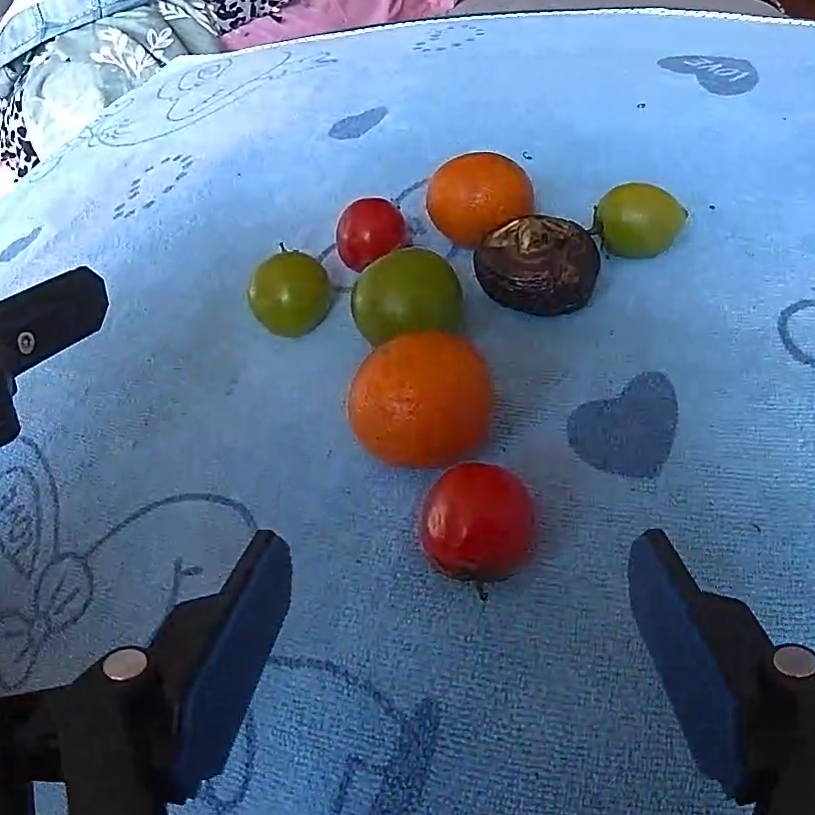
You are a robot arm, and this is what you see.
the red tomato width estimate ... 2.7 centimeters.
